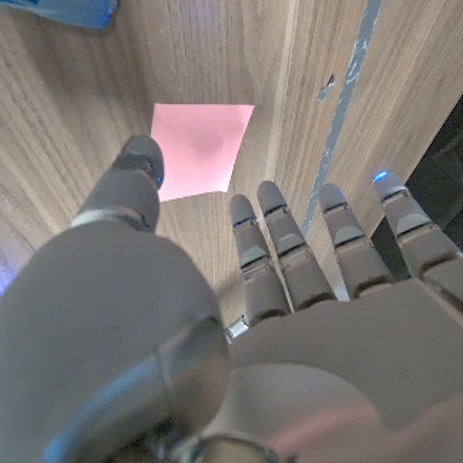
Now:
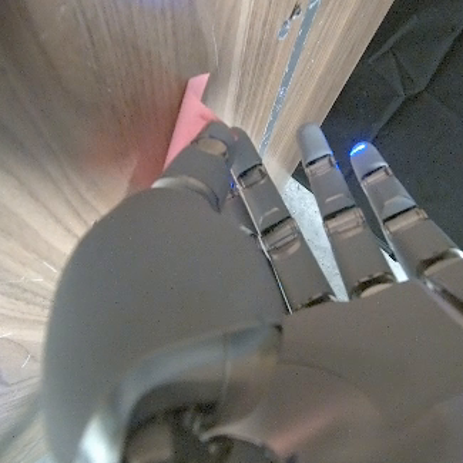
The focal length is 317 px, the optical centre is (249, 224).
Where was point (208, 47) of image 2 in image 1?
[254, 86]
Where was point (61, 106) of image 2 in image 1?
[150, 88]
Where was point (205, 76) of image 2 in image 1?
[251, 107]
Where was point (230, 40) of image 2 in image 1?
[271, 86]
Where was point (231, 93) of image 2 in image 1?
[274, 132]
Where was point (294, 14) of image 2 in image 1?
[330, 82]
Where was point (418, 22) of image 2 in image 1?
out of view
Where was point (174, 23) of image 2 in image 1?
[228, 59]
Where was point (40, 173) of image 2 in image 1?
[129, 130]
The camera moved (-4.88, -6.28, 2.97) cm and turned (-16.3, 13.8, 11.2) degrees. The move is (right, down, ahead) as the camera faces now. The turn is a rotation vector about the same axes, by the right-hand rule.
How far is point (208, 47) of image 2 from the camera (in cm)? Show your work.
Same point in image 1: (254, 86)
Lens distortion: small, but non-square pixels can throw off triangulation
Depth: about 14.7 cm
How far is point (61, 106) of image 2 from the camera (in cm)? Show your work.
Same point in image 1: (150, 88)
Lens distortion: small, but non-square pixels can throw off triangulation
Depth: about 10.3 cm
